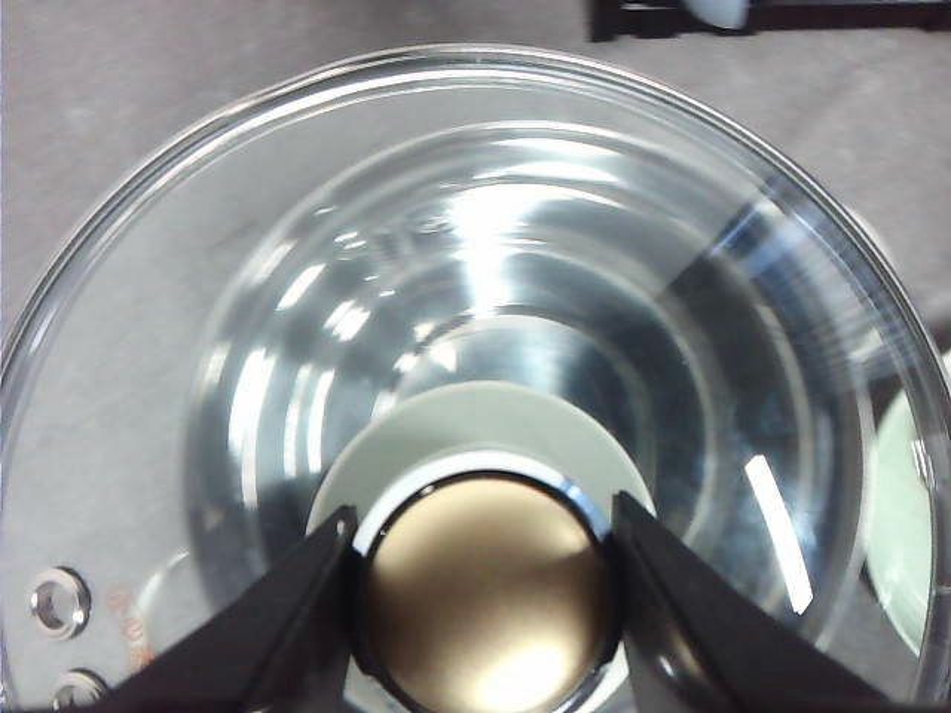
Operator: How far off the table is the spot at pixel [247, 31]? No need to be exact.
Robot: 0 millimetres
